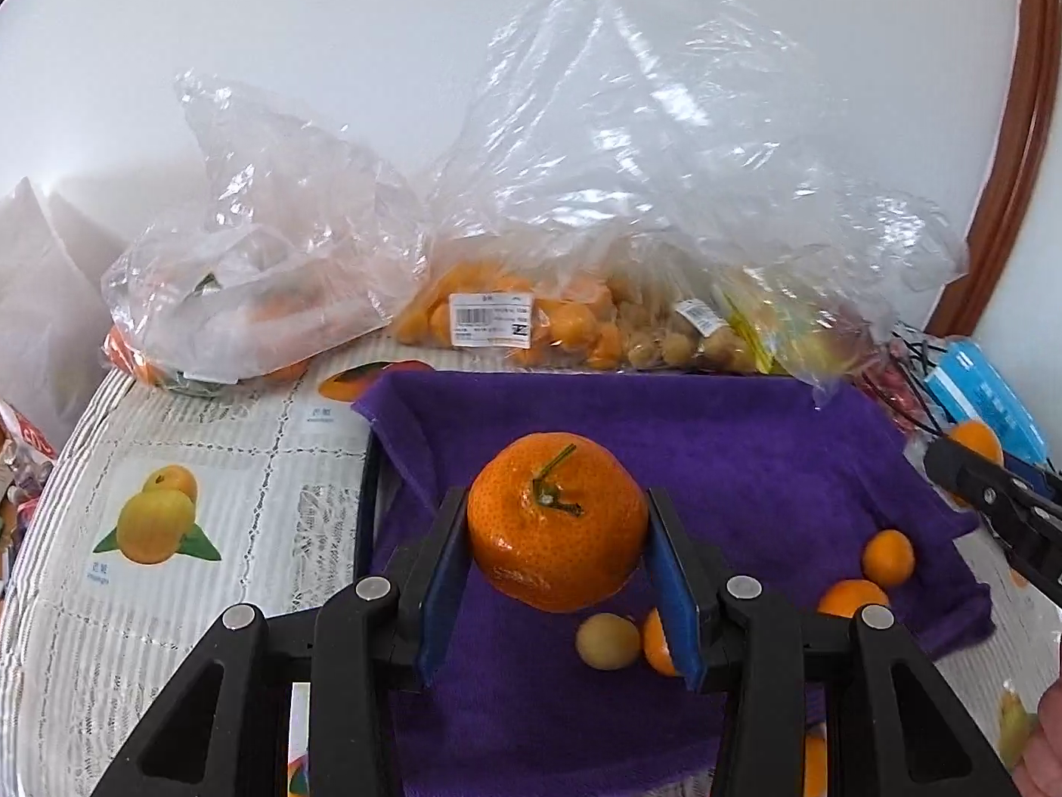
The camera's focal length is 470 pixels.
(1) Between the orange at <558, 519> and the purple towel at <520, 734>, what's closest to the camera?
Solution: Pretty sure it's the orange.
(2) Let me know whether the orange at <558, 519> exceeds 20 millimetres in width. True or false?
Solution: True
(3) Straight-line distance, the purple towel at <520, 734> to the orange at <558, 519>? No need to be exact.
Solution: My estimate is 12 centimetres.
